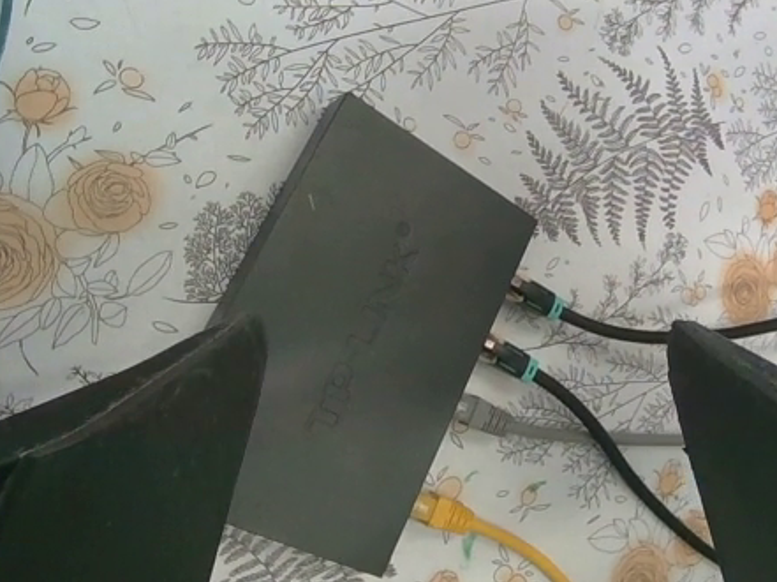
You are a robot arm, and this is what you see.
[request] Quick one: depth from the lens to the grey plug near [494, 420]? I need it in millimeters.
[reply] 300 mm.
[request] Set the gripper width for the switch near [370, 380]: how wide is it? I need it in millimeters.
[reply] 100 mm.
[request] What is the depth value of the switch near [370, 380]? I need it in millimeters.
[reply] 264 mm.
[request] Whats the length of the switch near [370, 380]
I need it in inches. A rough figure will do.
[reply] 6 in.
